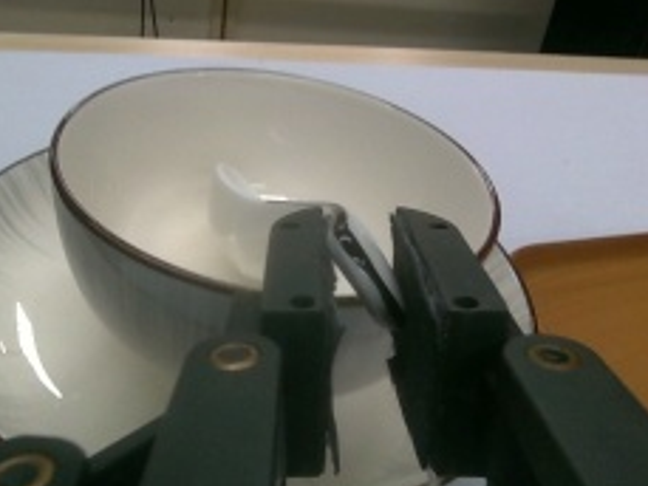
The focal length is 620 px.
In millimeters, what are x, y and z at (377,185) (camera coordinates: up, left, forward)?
(19, -17, 197)

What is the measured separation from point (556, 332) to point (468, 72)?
290 mm

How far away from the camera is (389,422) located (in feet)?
0.565

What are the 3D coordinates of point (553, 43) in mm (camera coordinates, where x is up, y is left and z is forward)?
(464, -531, 1429)

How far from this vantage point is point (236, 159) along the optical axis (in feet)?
0.657

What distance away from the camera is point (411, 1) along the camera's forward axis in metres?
1.585

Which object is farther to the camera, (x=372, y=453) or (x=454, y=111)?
(x=454, y=111)

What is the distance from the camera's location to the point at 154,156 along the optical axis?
184 mm

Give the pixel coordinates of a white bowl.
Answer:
[140,202]

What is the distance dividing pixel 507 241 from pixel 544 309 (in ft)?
0.164

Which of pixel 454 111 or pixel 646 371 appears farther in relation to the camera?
pixel 454 111

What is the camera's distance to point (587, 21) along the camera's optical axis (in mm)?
1396

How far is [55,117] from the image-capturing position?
0.303 meters

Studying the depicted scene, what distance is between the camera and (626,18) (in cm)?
139.0

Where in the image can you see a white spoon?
(267, 199)

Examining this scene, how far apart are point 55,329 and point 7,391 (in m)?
0.031

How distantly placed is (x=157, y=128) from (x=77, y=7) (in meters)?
1.262

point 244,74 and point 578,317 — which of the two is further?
point 578,317

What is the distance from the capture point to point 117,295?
0.411 feet
